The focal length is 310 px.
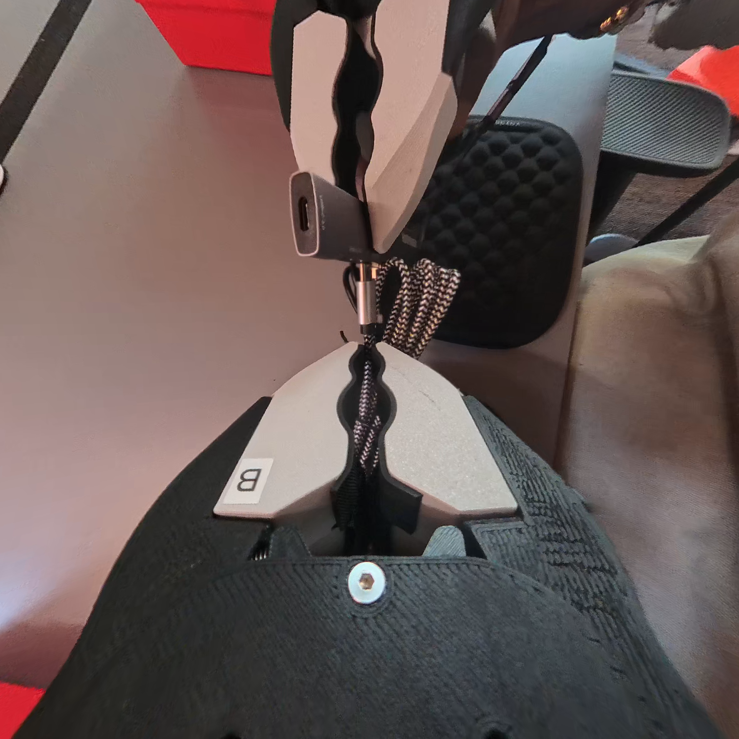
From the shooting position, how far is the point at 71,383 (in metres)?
0.26

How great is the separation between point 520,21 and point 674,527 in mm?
275

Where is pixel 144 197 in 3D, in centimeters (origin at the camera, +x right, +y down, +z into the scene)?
(-21.0, -16.0, 28.9)

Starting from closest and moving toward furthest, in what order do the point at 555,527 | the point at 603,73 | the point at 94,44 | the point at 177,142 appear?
1. the point at 555,527
2. the point at 603,73
3. the point at 177,142
4. the point at 94,44

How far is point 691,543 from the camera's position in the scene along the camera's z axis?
6.27 inches

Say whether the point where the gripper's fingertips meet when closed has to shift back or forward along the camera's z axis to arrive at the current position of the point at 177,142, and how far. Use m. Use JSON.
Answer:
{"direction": "forward", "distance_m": 0.156}

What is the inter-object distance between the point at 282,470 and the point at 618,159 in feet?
1.37

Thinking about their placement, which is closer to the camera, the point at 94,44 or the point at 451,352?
the point at 451,352

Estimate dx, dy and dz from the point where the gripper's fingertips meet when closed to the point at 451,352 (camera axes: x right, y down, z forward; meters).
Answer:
(0.060, -0.003, 0.079)

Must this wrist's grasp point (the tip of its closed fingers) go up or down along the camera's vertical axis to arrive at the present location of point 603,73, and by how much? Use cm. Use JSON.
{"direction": "up", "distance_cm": 23.4}

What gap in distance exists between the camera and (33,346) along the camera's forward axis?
268 mm

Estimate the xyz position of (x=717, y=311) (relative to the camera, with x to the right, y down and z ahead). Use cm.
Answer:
(20.3, -3.4, 18.1)

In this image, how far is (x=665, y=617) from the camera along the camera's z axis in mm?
160

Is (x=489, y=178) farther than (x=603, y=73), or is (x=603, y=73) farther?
(x=603, y=73)

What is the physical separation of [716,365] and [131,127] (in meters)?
0.51

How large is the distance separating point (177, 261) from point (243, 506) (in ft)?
0.91

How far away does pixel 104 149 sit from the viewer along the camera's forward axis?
309 millimetres

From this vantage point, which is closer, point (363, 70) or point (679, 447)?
point (363, 70)

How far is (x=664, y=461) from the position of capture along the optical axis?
174 mm

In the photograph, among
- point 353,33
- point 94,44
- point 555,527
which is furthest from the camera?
point 94,44

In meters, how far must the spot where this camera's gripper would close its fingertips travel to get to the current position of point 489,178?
0.18

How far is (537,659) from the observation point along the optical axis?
0.04 m

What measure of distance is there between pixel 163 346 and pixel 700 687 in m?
0.38

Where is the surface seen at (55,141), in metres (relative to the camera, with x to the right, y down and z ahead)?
(-0.324, -0.235, 0.320)

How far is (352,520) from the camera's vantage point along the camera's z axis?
0.615 feet

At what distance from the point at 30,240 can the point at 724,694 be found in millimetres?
575

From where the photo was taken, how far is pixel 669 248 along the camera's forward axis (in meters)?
0.24
